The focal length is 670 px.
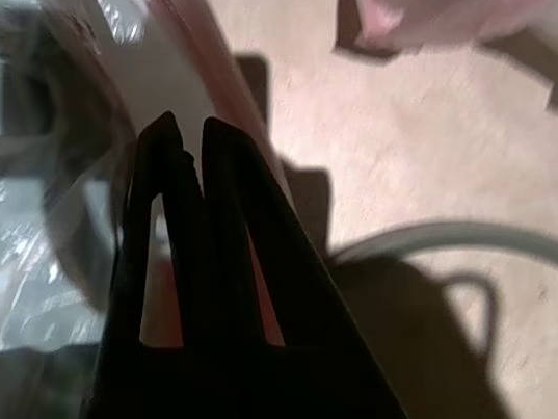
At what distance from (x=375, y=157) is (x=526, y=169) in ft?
0.255

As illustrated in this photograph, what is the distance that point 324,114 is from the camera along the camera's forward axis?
1.208 feet

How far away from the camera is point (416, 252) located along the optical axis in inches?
14.76

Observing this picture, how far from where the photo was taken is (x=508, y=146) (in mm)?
379

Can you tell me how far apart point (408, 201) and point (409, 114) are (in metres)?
0.046

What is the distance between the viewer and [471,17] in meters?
0.225

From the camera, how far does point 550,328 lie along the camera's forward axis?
38.4 cm

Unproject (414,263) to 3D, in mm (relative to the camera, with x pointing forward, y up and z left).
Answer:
(375, -27, -68)

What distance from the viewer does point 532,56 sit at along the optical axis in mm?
380

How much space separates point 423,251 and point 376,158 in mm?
54

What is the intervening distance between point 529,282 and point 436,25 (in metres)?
0.182

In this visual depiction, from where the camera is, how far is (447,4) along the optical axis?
24.1cm

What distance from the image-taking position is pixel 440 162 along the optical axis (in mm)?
375

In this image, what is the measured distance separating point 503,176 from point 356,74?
93 mm

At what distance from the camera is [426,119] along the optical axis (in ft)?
1.227

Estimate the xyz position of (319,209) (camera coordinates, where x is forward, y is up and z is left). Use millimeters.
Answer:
(369, 1, -19)

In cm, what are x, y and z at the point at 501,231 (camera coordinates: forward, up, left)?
(38.0, -1.0, -11.2)

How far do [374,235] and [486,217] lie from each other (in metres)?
0.059
